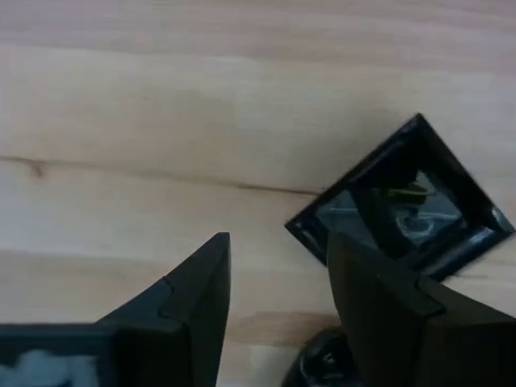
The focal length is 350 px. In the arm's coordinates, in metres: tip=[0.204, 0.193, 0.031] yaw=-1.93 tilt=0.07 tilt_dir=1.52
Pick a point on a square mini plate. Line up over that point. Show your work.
Square mini plate: at (407, 203)
Spot straight below the gripper: (285, 199)
Gap right in the image ≈ 0.047 m
Gap up in the image ≈ 0.004 m
Image right, in the arm's axes = (cos(yaw), sin(yaw)) = (cos(-1.93), sin(-1.93)) = (-0.352, -0.936)
Image up, in the arm's axes = (-sin(yaw), cos(yaw)) = (0.936, -0.352)
Move = gap right × image right + gap up × image up = 0.047 × (-0.352, -0.936) + 0.004 × (0.936, -0.352) = (-0.013, -0.045) m
Goal = tip + move = (0.204, 0.193) + (-0.013, -0.045) = (0.191, 0.148) m
Length of the move = √((-0.013)² + (-0.045)²) = 0.047 m
Lined up to begin with (within 0.02 m)? 0.047 ≥ 0.02, so no
